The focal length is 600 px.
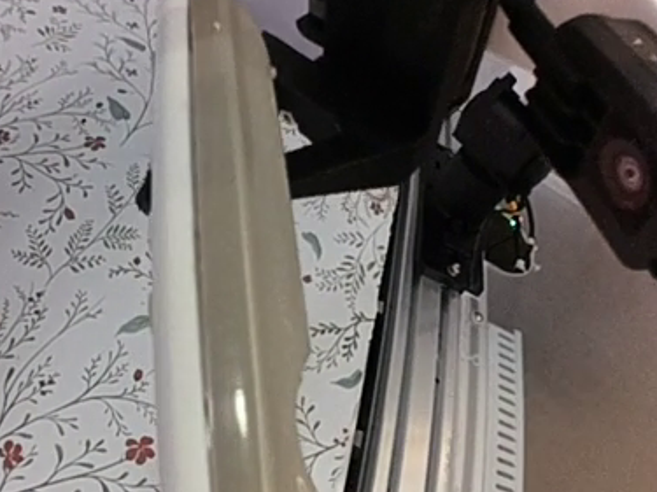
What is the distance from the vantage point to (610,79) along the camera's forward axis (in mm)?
111

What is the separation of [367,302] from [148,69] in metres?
0.298

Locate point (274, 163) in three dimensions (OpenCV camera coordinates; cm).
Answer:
(-0.9, -1.4, 9.9)

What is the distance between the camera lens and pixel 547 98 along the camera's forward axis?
132 mm

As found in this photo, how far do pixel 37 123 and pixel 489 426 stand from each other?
426 mm

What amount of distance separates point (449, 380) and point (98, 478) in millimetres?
269

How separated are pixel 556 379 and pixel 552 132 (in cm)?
42.7

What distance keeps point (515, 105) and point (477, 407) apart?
24.1cm

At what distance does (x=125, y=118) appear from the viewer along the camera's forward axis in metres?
0.477

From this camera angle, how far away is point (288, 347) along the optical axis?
0.085 meters

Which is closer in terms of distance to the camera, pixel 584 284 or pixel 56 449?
pixel 56 449

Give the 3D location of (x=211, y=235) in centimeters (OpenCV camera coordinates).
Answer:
(-1.6, -0.1, 8.0)

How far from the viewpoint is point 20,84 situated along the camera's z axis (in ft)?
1.466

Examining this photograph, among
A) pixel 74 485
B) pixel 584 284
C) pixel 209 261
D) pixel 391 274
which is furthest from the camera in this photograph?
pixel 584 284

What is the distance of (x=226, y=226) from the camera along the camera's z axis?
8.1 cm

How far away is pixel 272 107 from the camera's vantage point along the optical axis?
10.7cm

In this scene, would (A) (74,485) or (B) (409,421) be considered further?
(B) (409,421)

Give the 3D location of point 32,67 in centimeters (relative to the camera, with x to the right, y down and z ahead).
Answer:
(-25.7, -16.2, 46.8)

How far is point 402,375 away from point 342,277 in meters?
0.090

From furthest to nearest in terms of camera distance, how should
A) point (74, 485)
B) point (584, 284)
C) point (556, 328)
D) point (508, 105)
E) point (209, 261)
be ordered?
point (584, 284)
point (556, 328)
point (508, 105)
point (74, 485)
point (209, 261)

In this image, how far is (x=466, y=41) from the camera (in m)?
0.145

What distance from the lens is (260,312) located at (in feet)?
0.255
